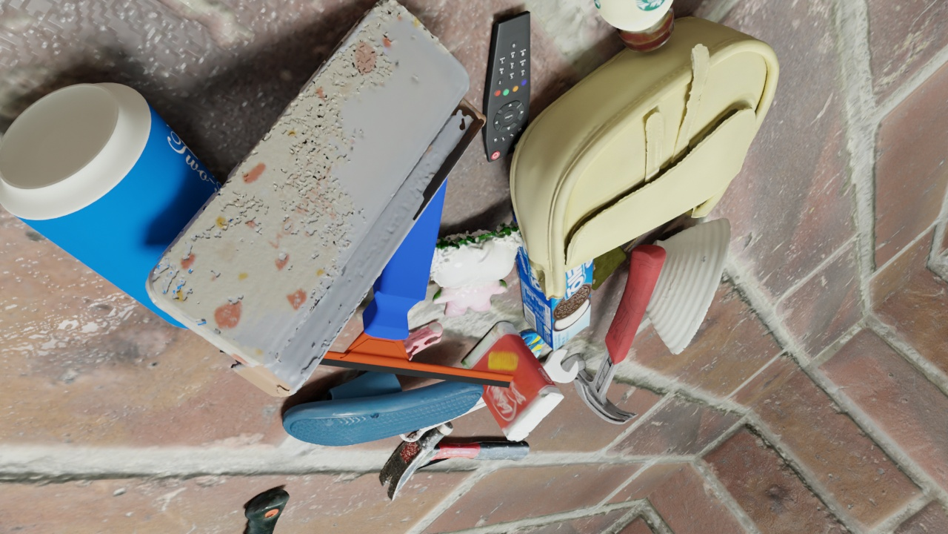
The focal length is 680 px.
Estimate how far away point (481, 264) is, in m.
0.600
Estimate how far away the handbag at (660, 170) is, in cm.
55.1
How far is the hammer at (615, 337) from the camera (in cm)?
86.2
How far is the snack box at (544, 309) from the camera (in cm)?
70.4
